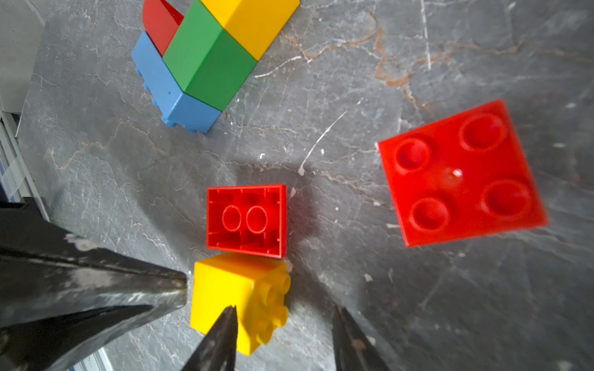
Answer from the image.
Estimate the distance from the camera to the square red brick at [459, 173]. I need it in centimetres. Use a full sentence. Seen from the camera, the square red brick at [459, 173] lies at a depth of 6.1 cm.
Work out how far the surface at [86, 9] is from the upturned red brick at [246, 221]. I need it in centimetres. Use a full sentence. Measured point to point, the surface at [86, 9] and the upturned red brick at [246, 221] are 33.4 cm apart.
Depth estimate for the surface at [243, 70], please. I need it in centimetres. Use a full sentence. The surface at [243, 70] sits 13.9 cm from the camera.
The upturned red brick at [246, 221] — depth (centimetres)? Use a full sentence. The camera sees the upturned red brick at [246, 221] at a depth of 11.1 cm.
Which one is deeper in the image, the surface at [86, 9] or the yellow brick at [235, 298]? Use a full sentence. Of the yellow brick at [235, 298] and the surface at [86, 9], the more remote from the camera is the surface at [86, 9].
Quick one: depth of the surface at [380, 234] (centimetres)? Use a full sentence. Relative to the camera, the surface at [380, 234] sits at a depth of 10.5 cm.
